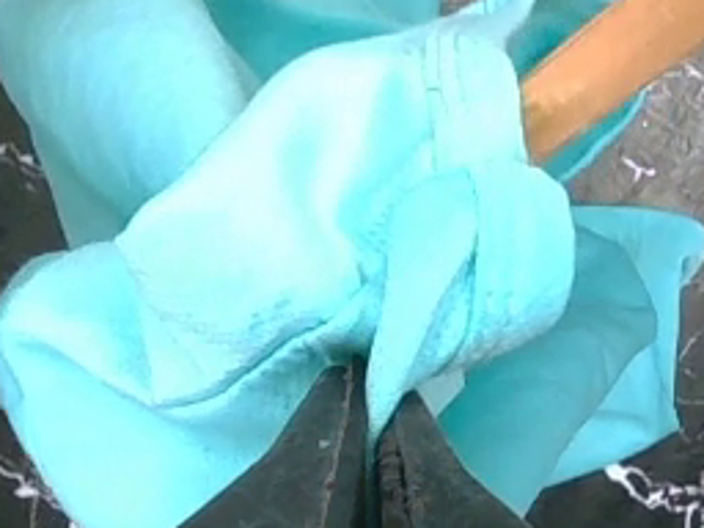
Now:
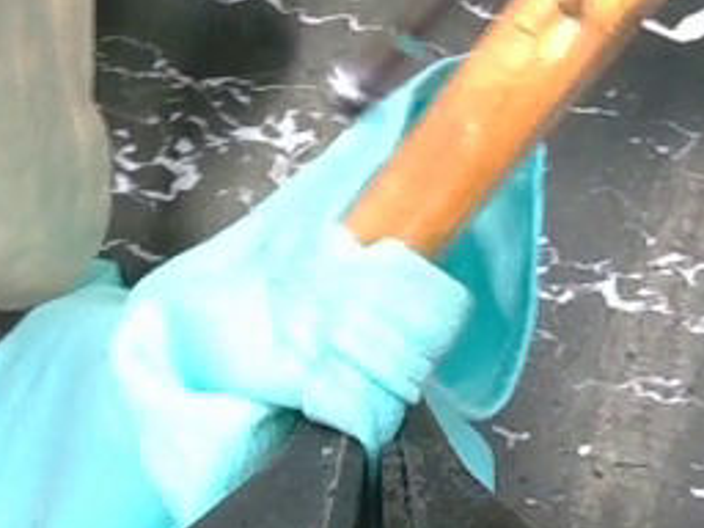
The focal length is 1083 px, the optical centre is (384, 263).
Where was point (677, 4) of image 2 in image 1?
out of view
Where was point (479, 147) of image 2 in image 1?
moved
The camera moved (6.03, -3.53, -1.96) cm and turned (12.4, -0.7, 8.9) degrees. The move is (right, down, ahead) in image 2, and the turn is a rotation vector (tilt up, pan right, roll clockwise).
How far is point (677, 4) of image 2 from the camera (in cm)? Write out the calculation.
In image 1: out of view, so can't triangulate
Depth: about 52.3 cm
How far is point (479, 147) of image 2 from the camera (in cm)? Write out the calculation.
In image 1: it moved, so can't triangulate
Depth: about 12.3 cm
